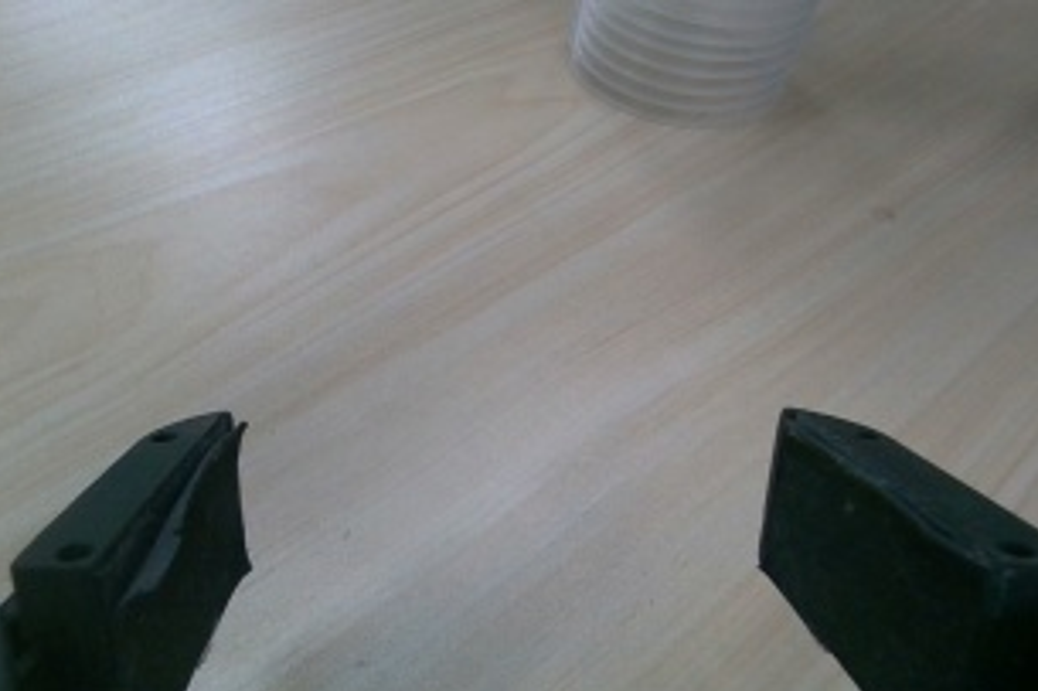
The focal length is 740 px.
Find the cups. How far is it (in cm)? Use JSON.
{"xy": [689, 56], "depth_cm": 20.7}
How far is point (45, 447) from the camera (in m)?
0.151
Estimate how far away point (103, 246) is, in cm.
18.3
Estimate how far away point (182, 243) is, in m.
0.185
